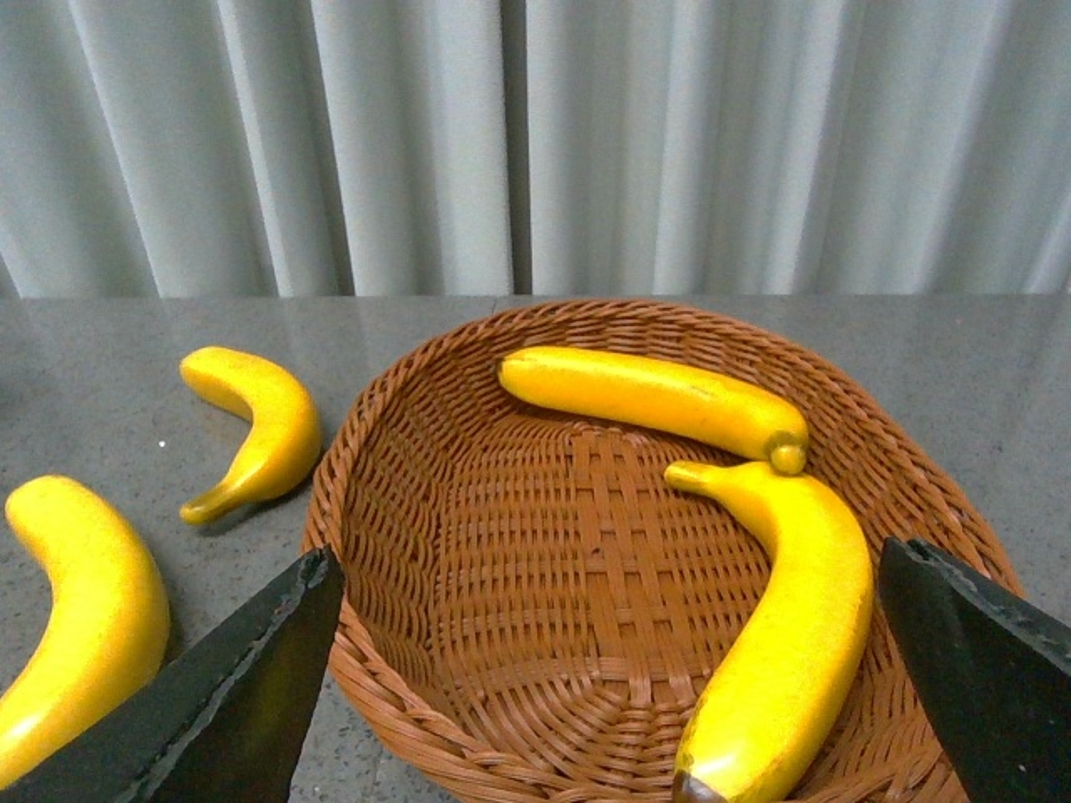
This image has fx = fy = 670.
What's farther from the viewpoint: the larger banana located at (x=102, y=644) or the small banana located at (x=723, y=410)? the small banana
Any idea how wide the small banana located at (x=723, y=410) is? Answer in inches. about 1.5 inches
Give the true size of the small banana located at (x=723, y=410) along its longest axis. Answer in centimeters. about 17.5 centimeters
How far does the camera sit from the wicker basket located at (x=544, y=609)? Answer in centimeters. about 28.3 centimeters
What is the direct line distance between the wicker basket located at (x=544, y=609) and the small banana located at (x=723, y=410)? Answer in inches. about 5.6 inches
